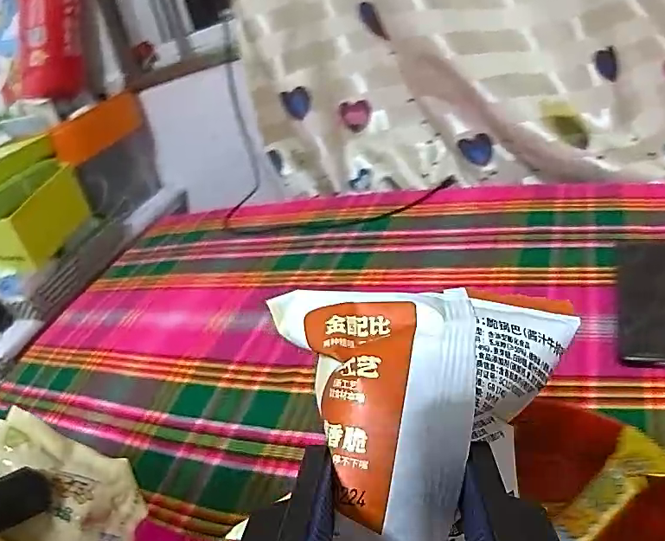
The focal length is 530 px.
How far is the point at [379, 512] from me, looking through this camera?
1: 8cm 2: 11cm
2
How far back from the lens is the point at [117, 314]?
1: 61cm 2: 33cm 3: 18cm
1
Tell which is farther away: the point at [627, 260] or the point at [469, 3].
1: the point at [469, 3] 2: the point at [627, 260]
1
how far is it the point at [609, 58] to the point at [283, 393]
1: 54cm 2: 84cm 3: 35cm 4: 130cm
1
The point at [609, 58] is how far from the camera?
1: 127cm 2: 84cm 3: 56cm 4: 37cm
3
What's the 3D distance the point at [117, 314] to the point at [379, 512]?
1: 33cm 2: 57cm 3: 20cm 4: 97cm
2
